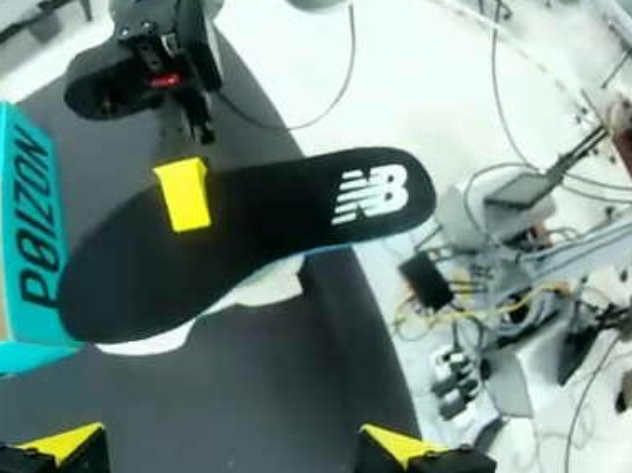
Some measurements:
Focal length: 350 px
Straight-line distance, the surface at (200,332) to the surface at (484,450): 49.4 inches.
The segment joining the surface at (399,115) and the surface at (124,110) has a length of 60.5 inches.
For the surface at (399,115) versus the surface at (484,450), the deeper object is the surface at (399,115).
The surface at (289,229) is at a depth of 8.0 inches.
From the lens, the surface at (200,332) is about 16.6 inches away.
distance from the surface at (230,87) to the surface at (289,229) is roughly 18.5 inches
